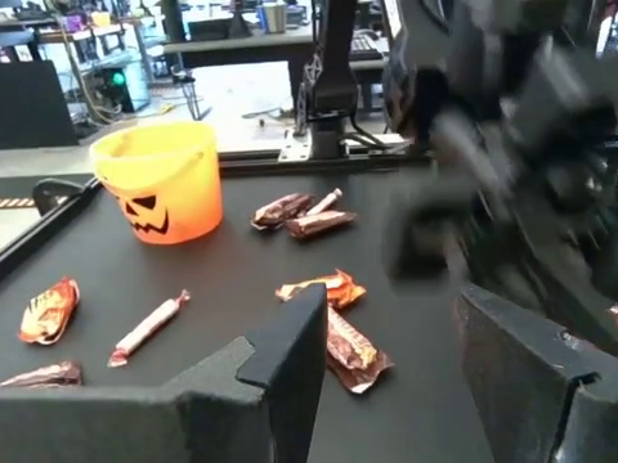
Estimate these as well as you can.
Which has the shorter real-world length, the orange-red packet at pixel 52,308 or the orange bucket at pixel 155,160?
The orange-red packet
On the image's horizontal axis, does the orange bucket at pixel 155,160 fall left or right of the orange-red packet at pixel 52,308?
Right
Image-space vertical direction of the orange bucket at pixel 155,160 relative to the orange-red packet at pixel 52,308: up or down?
Up
